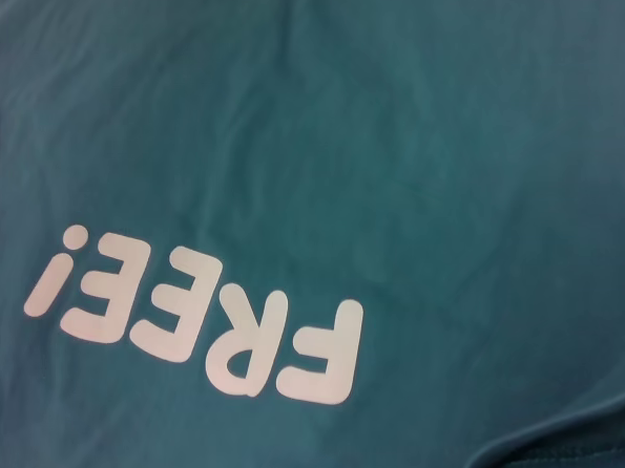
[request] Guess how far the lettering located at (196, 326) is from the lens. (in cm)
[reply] 30.5 centimetres
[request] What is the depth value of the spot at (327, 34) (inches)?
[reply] 13.6 inches
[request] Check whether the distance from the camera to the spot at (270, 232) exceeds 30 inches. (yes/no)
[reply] no
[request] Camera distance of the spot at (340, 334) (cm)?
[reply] 28.7 centimetres
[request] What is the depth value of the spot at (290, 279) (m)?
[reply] 0.302 metres
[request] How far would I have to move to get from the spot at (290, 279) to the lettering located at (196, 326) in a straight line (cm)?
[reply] 5.0 centimetres
